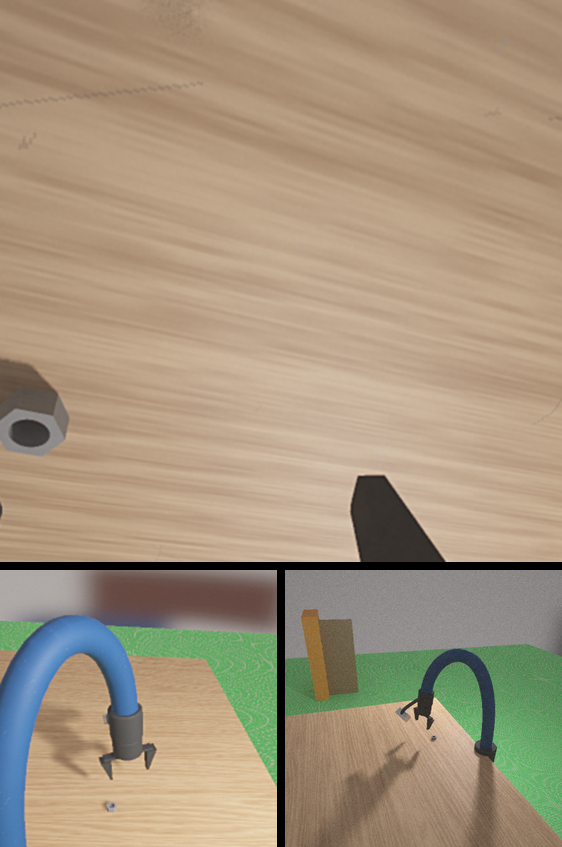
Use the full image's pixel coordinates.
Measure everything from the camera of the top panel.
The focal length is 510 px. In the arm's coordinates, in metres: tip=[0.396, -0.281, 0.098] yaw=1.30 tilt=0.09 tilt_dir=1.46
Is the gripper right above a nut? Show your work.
Nut: pixel (31, 432)
Spot straight below the gripper: (171, 326)
Error right in the picture ≈ -0.048 m
Error up in the picture ≈ -0.037 m
Picture right, in the arm's axes = (cos(yaw), sin(yaw)) = (cos(1.30), sin(1.30)) = (0.267, 0.964)
Picture up, in the arm's axes = (-sin(yaw), cos(yaw)) = (-0.964, 0.267)
Move = error right × picture right + error up × picture up = -0.048 × (0.267, 0.964) + (-0.037) × (-0.964, 0.267) = (0.023, -0.056) m
New position = tip + move = (0.396, -0.281) + (0.023, -0.056) = (0.419, -0.337) m
Length of the move = √(0.023² + (-0.056)²) = 0.061 m
Lined up (within 0.02 m)? 0.061 ≥ 0.02, so no
